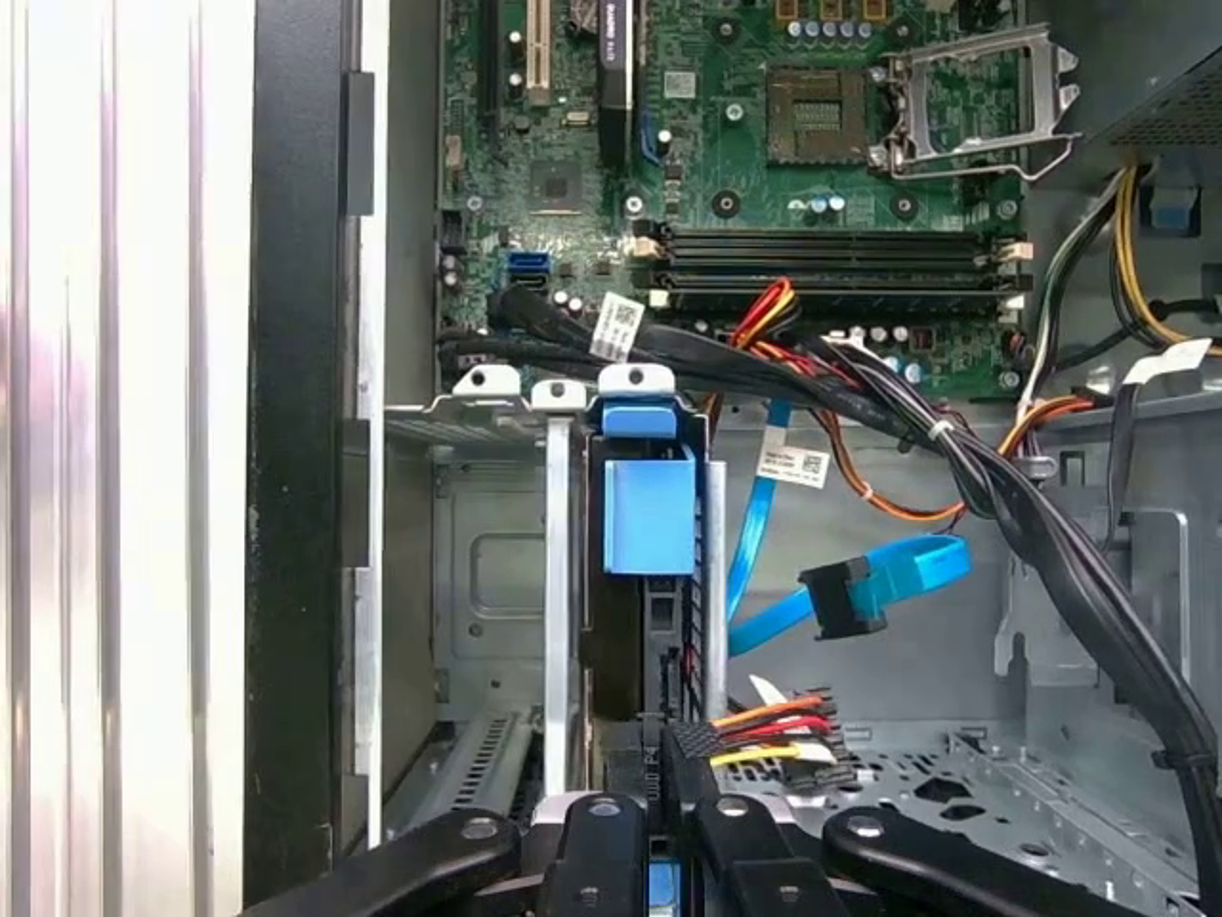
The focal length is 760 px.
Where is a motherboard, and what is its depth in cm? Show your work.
Location: (673, 153)
Edges: (442, 199), (1020, 199)
Apparent size = 1020 - 442 = 578 px
Actual size ≈ 24.3 cm
Depth = focal length · actual size / apparent size = 760 · 24.3 / 578 = 32.0 cm
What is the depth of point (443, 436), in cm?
27.4
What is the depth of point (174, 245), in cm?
33.5
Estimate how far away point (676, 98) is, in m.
0.319
